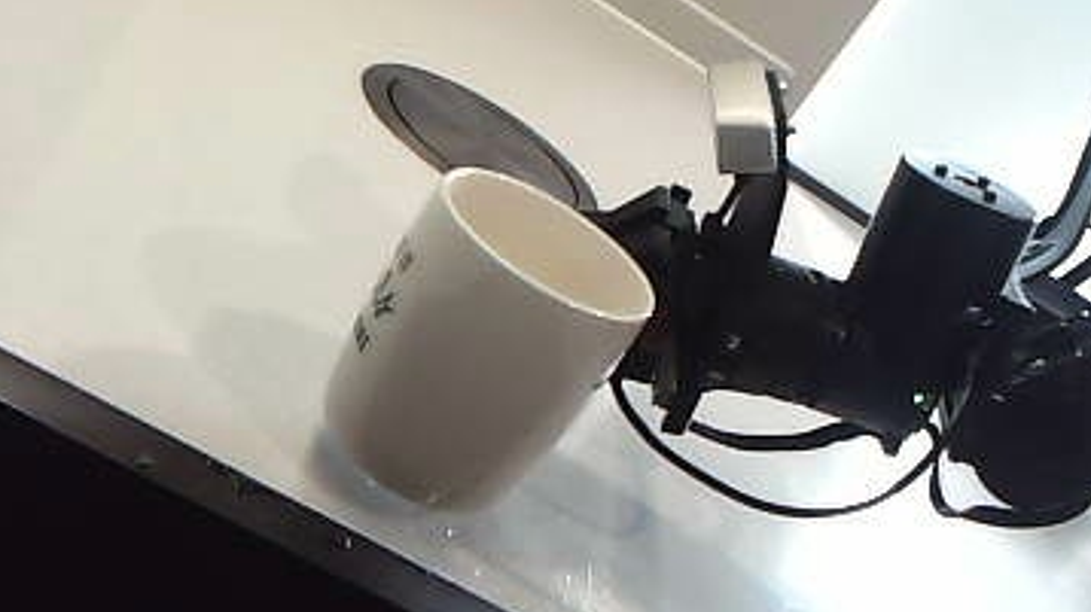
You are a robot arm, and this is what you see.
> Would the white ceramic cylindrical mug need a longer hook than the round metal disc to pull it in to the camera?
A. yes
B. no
B. no
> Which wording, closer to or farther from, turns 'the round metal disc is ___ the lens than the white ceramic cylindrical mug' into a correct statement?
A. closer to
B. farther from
B. farther from
